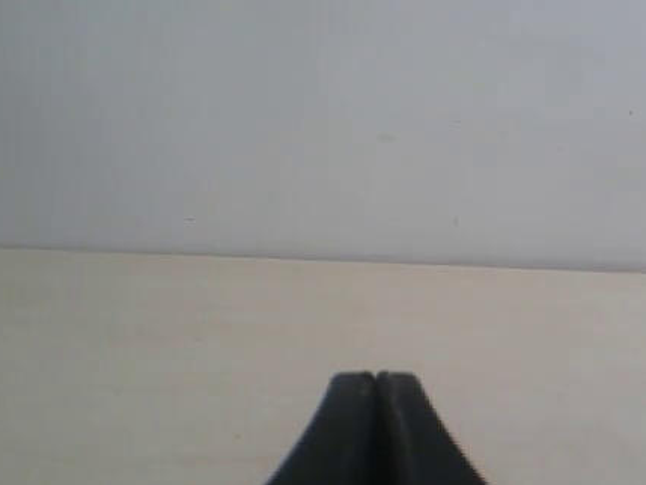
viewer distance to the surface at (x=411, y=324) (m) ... 0.613
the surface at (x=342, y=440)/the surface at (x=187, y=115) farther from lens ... surface at (x=187, y=115)
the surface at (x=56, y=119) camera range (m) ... 0.643
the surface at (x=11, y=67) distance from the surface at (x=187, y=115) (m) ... 0.141
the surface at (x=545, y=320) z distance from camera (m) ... 0.637
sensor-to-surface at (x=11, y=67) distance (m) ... 0.622
